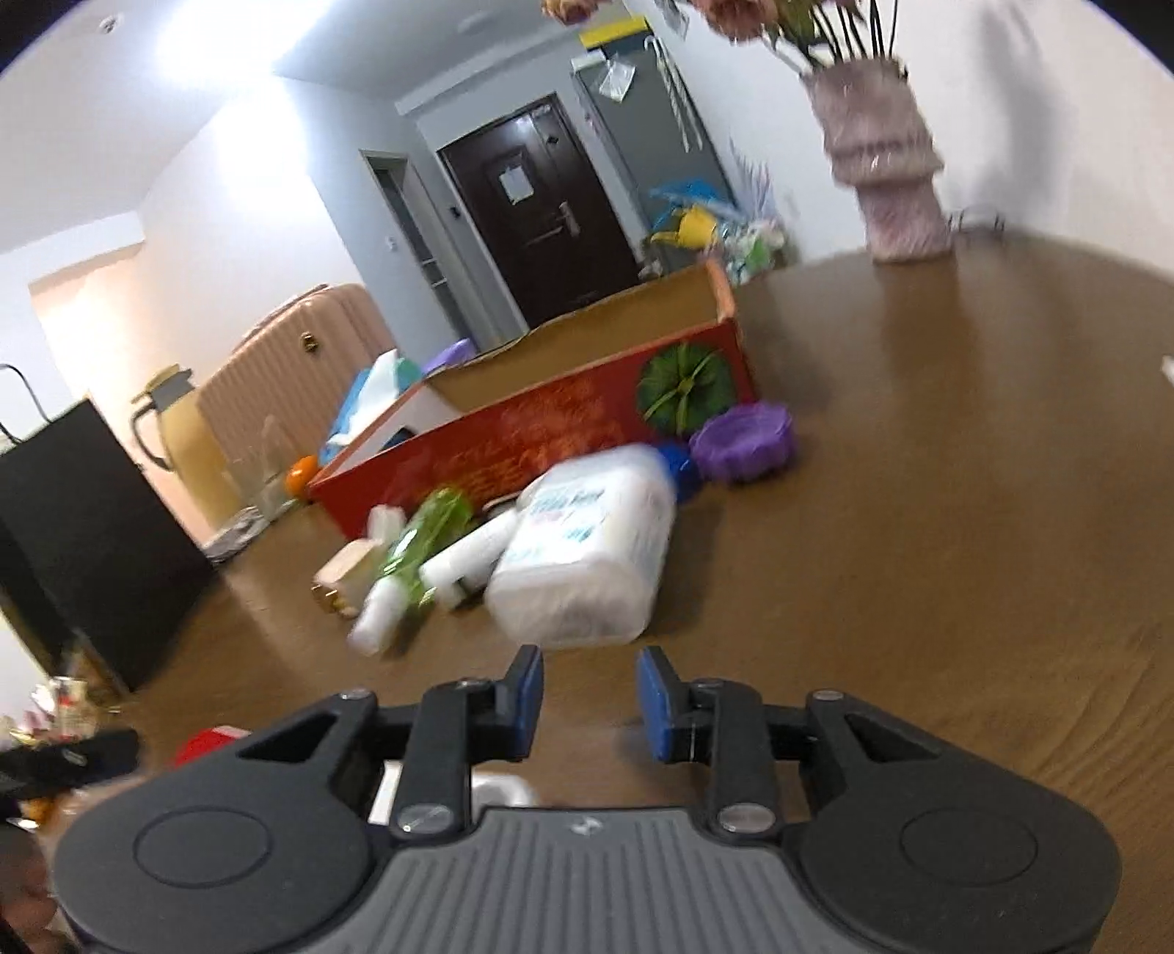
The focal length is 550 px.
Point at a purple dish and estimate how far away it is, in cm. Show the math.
Pixel: (745, 441)
Edge pixels: (694, 462), (793, 425)
Apparent size = √((793 − 694)² + (462 − 425)²) = 106 px
Actual size ≈ 5.5 cm
Distance = focal length × actual size ÷ apparent size = 550 × 5.5 ÷ 106 = 28.5 cm
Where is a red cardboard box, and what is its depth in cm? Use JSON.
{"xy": [558, 434], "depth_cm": 33.1}
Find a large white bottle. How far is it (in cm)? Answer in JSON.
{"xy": [588, 558], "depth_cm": 20.1}
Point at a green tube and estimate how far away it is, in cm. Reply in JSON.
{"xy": [426, 529], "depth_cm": 33.0}
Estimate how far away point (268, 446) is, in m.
0.666
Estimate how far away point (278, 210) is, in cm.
227.7
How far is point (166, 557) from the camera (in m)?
0.559
